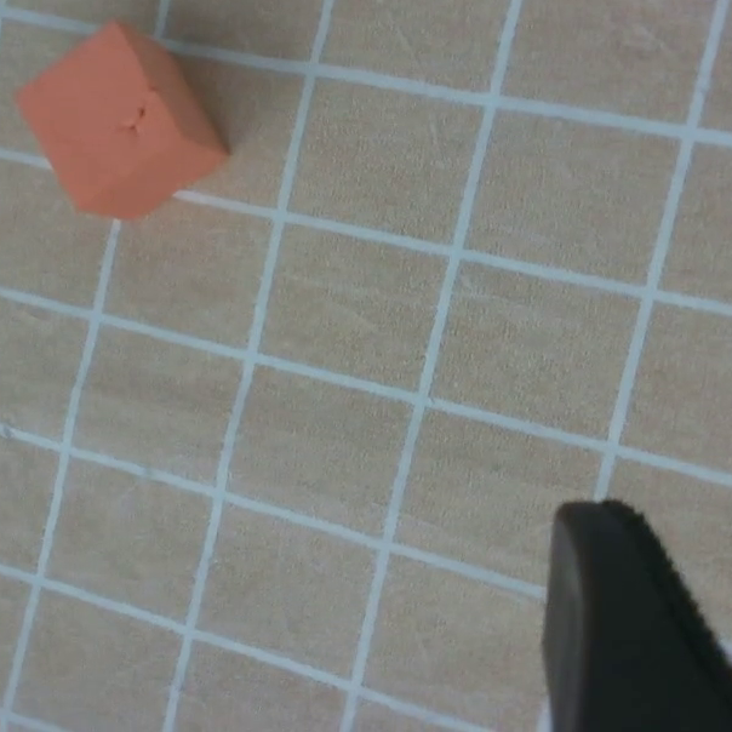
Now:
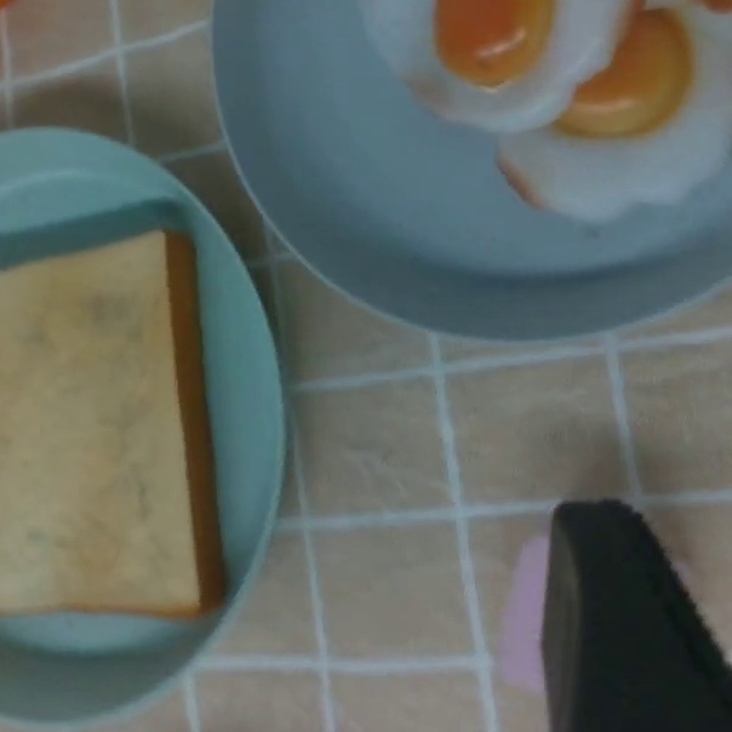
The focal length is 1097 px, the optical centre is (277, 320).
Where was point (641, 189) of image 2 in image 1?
out of view
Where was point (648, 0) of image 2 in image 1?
out of view
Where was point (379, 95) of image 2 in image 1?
out of view
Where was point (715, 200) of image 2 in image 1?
out of view
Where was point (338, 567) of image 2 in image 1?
out of view
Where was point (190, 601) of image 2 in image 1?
out of view
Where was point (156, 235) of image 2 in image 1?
out of view
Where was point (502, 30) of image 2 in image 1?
out of view
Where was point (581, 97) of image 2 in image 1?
out of view
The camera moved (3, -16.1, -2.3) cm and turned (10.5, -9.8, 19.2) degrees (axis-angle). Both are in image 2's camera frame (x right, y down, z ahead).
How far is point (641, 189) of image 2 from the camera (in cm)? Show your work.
In image 1: out of view, so can't triangulate
Depth by eye ≈ 28.4 cm
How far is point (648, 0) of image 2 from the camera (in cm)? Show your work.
In image 1: out of view, so can't triangulate
Depth by eye ≈ 28.2 cm
